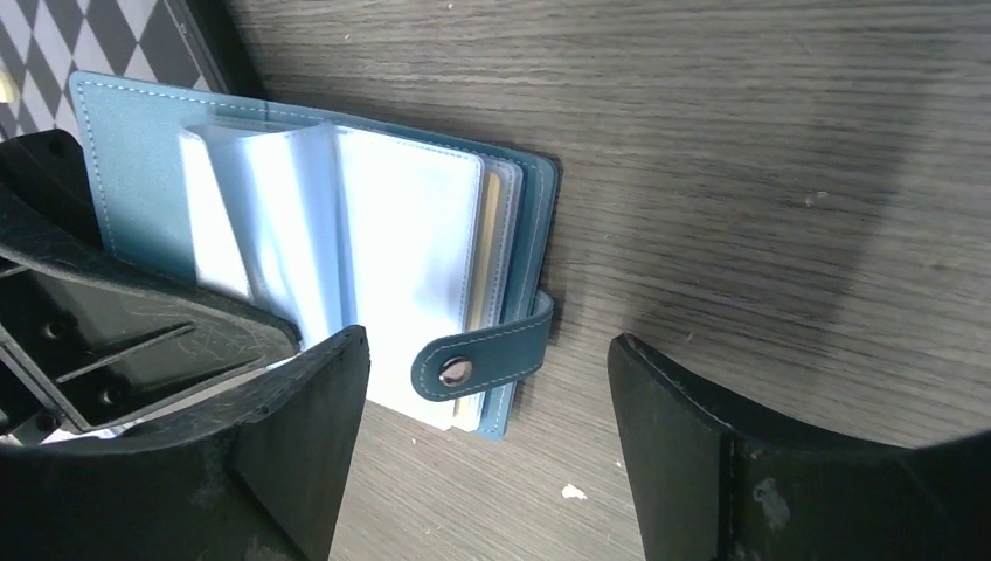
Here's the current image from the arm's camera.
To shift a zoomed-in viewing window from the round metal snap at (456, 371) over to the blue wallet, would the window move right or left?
Left.
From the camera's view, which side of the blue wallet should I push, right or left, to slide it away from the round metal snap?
Right.
